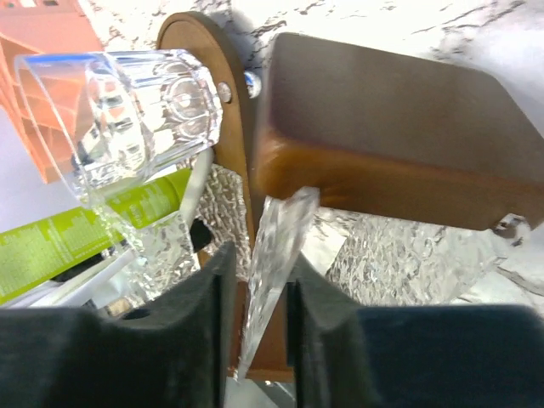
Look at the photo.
Prompt: I need to know which is nearer the camera, the point at [187, 143] or the point at [18, 152]. Use a full sentence.
Response: Of the point at [187, 143] and the point at [18, 152], the camera is closer to the point at [187, 143].

Prompt: How far does the point at [292, 21] sit from the point at [18, 152]? (Unit: m) Use a full sentence.
Response: The distance of the point at [18, 152] from the point at [292, 21] is about 0.800 meters.

Prompt: Please identify which of the point at [292, 21] and the point at [211, 122] is nearest the camera. Use a full sentence.
Response: Of the point at [292, 21] and the point at [211, 122], the one in front from the camera's view is the point at [292, 21].

